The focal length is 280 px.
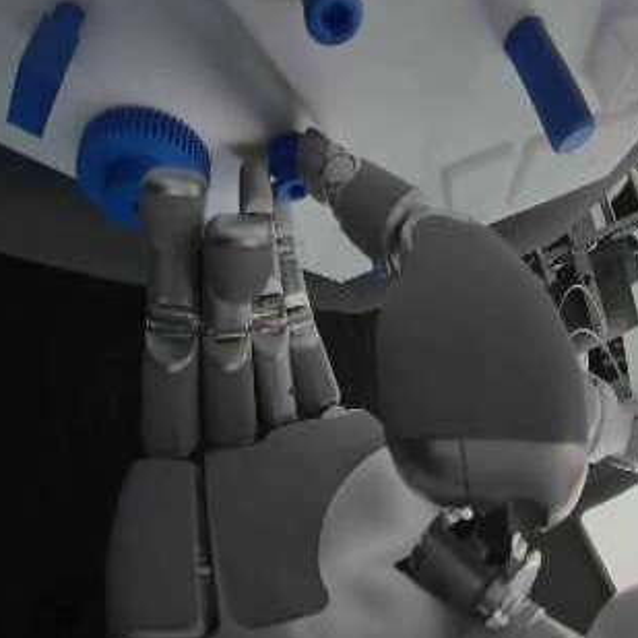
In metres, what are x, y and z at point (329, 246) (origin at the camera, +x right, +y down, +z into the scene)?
(0.010, -0.054, 0.254)

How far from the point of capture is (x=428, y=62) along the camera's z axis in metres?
0.072

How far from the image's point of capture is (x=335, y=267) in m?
0.322

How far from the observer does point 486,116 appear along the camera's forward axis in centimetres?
10.6

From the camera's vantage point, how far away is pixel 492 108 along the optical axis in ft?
0.323

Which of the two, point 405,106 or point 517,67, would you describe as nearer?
point 517,67

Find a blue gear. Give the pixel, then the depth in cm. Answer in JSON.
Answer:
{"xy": [137, 153], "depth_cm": 8.7}

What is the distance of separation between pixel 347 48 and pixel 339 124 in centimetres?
3.3

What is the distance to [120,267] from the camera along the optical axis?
216 millimetres

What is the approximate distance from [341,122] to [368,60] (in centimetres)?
2.8

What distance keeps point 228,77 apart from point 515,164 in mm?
190

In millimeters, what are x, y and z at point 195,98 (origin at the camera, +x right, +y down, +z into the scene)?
(-48, -63, 83)

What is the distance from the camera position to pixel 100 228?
0.503 feet

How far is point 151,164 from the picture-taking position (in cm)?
9.1

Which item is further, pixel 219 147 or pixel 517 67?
pixel 219 147

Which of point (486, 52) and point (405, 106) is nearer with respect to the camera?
point (486, 52)

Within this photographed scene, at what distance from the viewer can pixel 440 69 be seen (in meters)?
0.075
